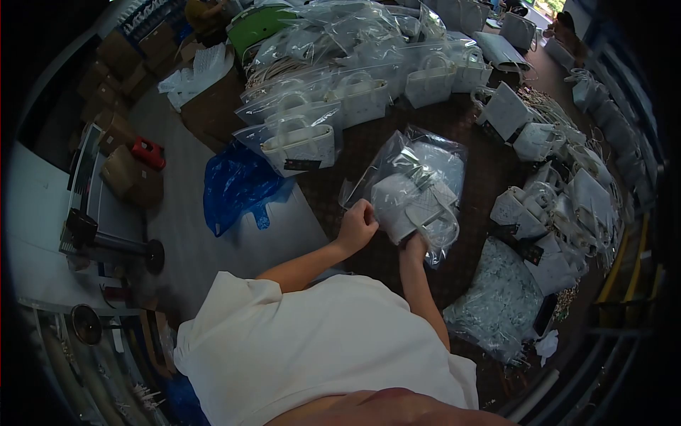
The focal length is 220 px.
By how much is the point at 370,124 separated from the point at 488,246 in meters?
0.57

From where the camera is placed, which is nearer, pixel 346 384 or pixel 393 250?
pixel 346 384

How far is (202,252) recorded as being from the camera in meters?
1.38

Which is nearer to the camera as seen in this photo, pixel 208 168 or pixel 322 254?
pixel 322 254

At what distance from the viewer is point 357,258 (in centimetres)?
64.6

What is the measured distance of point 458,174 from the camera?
0.61m

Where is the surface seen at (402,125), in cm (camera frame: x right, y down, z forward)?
(23.0, -32.2, 73.0)

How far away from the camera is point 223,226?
136.6cm

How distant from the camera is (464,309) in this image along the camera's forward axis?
491 millimetres

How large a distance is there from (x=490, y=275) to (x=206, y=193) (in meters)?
1.66

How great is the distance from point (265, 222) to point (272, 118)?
39.05 inches

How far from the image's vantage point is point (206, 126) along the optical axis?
1.14 meters

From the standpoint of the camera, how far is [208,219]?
1.33 m

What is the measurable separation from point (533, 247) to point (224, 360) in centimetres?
76.5

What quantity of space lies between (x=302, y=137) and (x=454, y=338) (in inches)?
29.18

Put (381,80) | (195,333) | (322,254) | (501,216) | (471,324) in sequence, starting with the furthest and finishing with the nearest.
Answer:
(381,80)
(501,216)
(471,324)
(322,254)
(195,333)

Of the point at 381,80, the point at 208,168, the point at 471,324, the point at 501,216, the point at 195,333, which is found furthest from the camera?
the point at 208,168

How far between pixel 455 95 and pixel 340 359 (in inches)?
38.06

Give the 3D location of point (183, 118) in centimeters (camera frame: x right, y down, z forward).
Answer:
(-101.1, -61.8, 104.0)

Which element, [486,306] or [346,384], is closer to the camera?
[346,384]

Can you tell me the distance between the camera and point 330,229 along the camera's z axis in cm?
67.2

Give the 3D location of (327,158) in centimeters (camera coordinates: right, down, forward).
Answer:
(-3.9, -16.8, 64.6)

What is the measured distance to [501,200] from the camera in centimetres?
51.6
